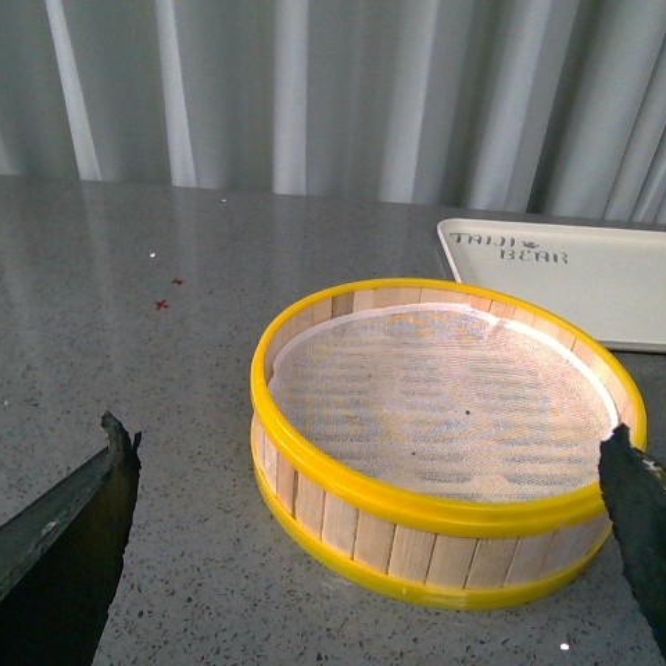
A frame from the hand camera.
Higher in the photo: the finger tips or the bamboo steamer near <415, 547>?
the finger tips
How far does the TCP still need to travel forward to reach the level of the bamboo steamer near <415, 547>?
approx. 8.9 cm
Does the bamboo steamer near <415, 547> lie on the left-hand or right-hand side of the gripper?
right
